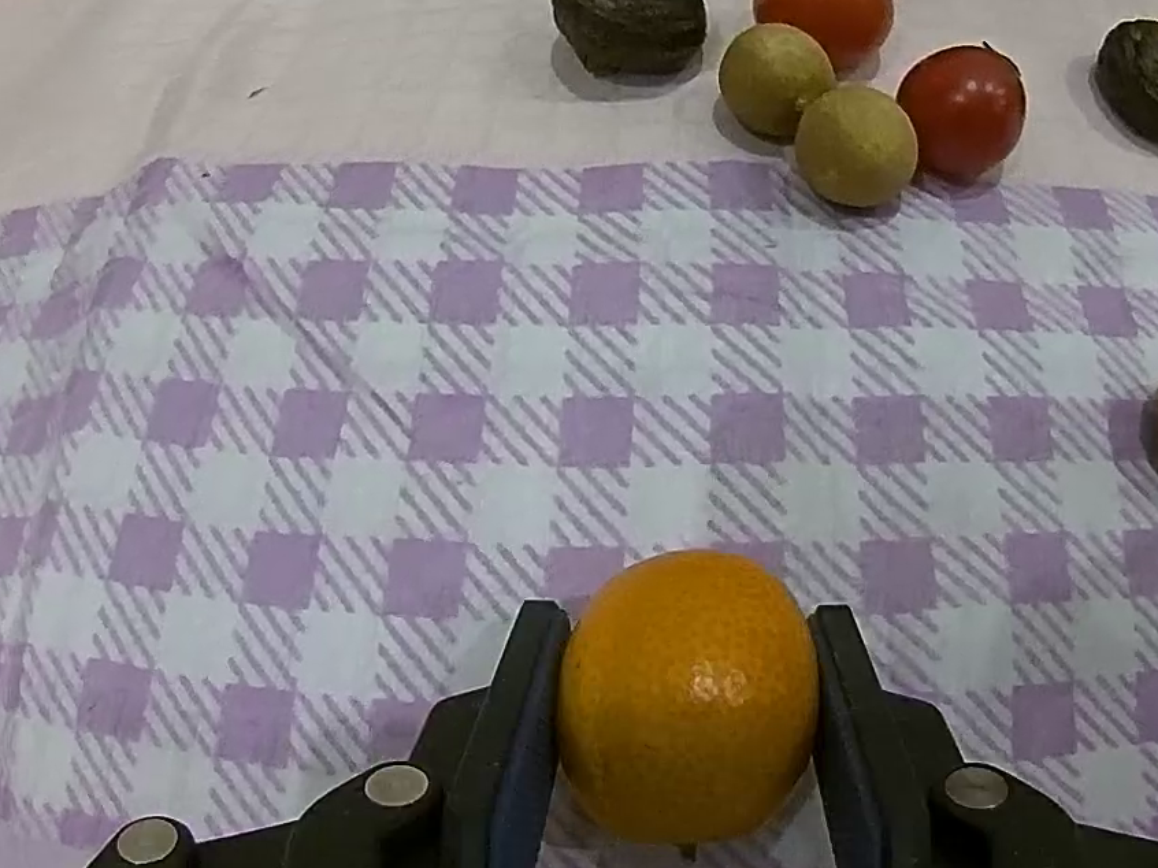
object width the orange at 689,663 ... 32 mm
